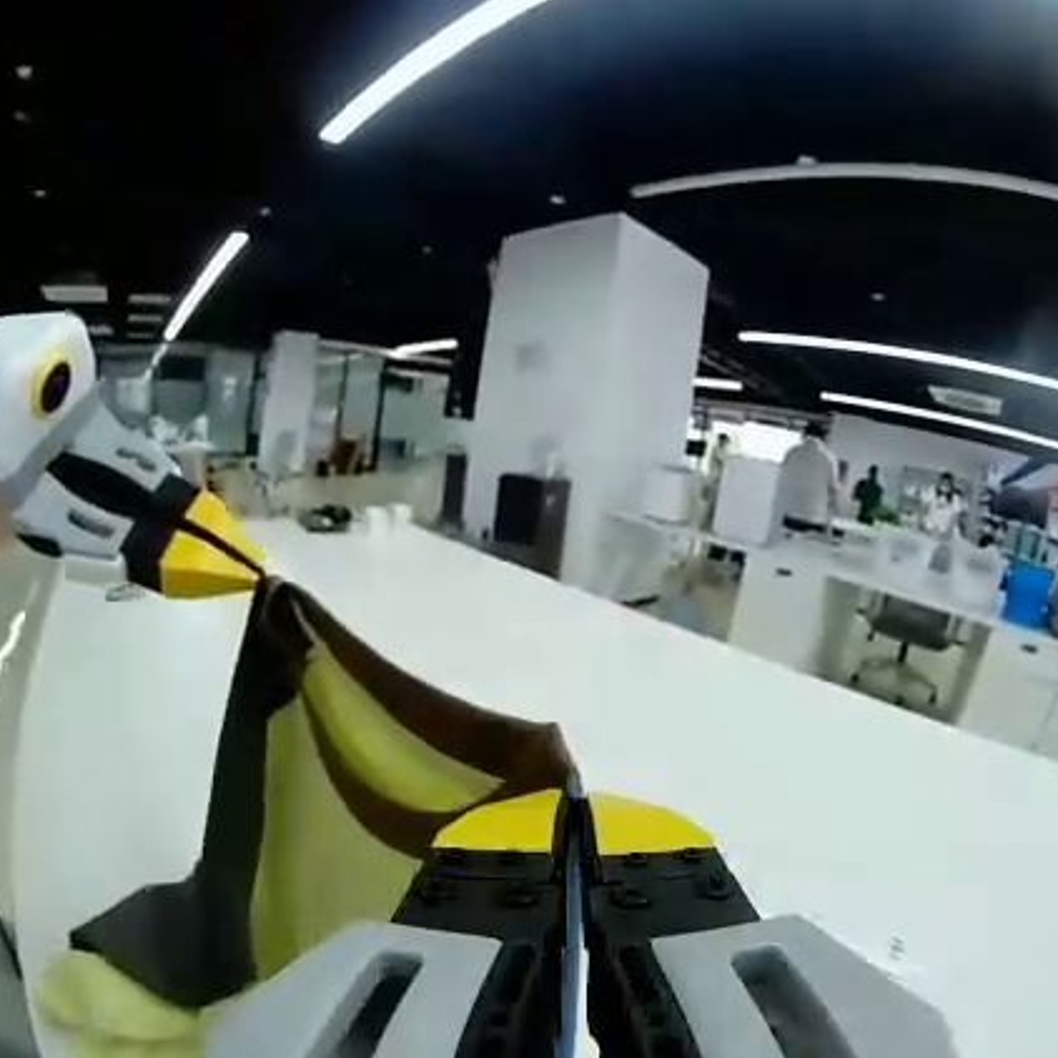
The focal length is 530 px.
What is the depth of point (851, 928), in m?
0.347
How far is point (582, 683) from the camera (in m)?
0.808
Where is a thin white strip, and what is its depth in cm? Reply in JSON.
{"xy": [828, 397], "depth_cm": 527.5}
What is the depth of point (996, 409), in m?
4.540
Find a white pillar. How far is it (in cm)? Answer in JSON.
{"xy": [595, 329], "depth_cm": 281.1}
